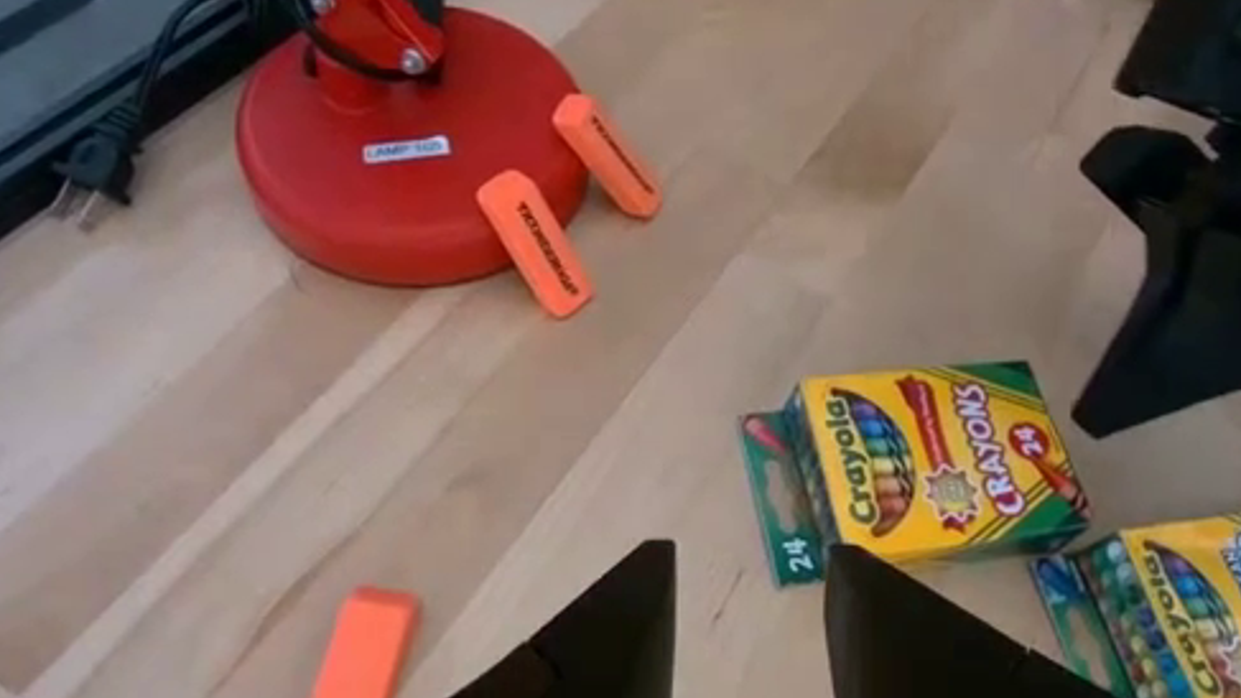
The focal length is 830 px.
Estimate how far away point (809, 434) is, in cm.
30.5
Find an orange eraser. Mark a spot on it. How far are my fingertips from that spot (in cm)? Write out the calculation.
Where the fingertips would meet: pixel (746, 578), depth ≈ 11.0 cm
Orange eraser: pixel (536, 238), depth ≈ 32.6 cm
Forward = object depth − fingertip depth = 32.6 − 11.0 = 21.6 cm
Right of the fingertips ≈ -6.3 cm
Down from the fingertips ≈ -9.6 cm
Distance = √(forward² + right² + down²) = √(21.6² + (-6.3)² + (-9.6)²) = 24.5 cm
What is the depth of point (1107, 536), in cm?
30.2
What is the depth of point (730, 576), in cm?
29.9
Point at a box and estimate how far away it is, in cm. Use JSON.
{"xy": [1219, 615], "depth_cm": 29.0}
